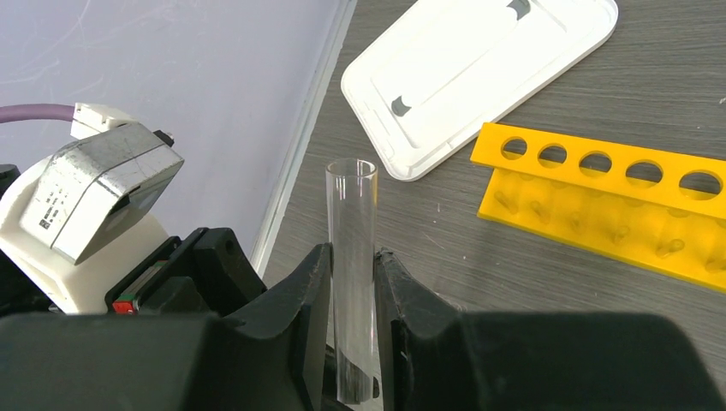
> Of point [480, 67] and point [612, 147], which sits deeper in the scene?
Point [480, 67]
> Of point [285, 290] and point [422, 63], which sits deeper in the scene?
Point [422, 63]
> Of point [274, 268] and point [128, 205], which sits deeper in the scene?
Point [274, 268]
